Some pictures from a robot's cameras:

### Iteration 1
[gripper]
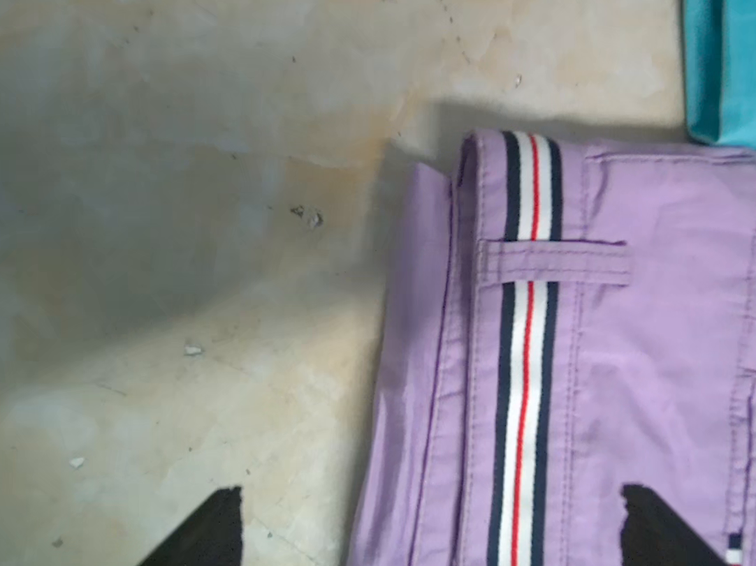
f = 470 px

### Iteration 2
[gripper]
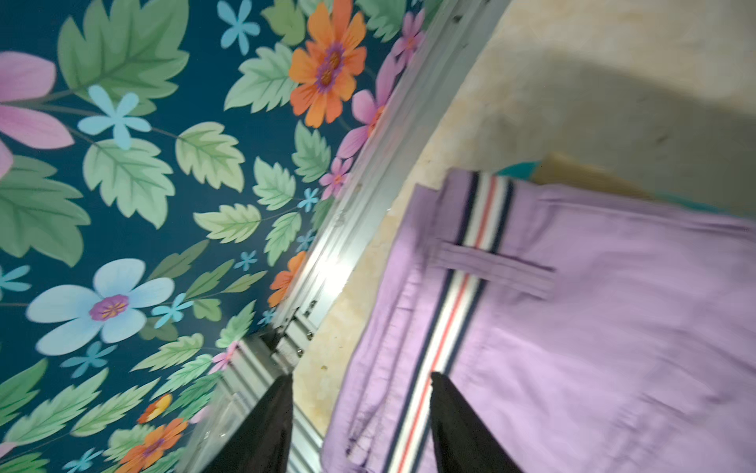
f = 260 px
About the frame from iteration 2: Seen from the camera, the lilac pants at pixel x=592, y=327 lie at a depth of 12.7 centimetres.
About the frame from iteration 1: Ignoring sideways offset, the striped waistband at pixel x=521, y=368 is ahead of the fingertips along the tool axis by 5.2 centimetres.
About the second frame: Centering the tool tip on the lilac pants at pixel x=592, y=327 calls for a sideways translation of 10.9 centimetres right.
